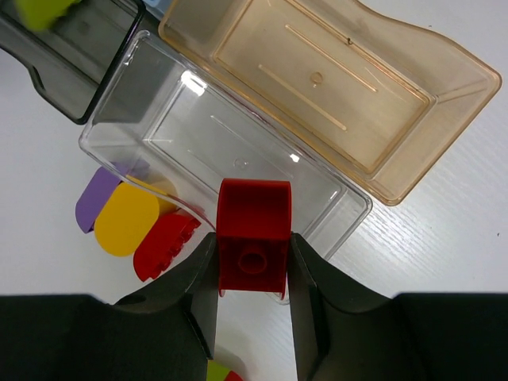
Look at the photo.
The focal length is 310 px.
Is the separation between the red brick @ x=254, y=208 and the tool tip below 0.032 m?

Yep.

